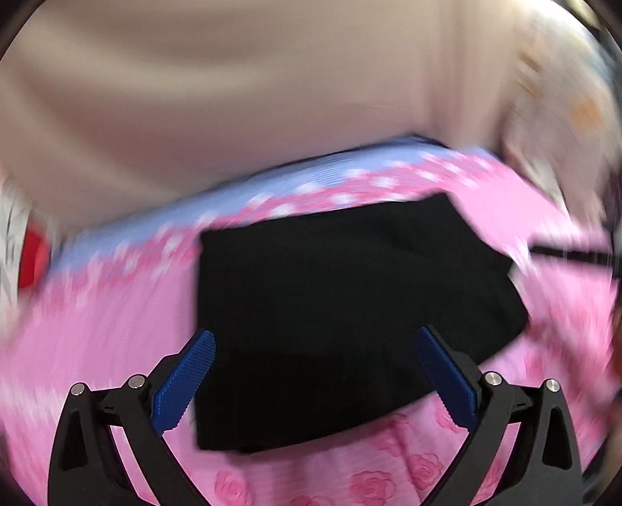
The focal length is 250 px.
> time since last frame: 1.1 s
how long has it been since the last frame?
it's been 1.1 s since the last frame.
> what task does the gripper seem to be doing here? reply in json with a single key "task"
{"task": "folding or handling a piece of cloth"}
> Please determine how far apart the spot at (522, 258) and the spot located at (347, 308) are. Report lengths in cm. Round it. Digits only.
26
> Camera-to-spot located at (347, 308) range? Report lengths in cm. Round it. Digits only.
22
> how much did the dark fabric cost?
can't tell from the photo
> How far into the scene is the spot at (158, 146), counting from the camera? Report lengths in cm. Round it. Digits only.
31
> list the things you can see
black cloth, pink rose-patterned sheet, gripper fingers with blue pads, beige fabric behind
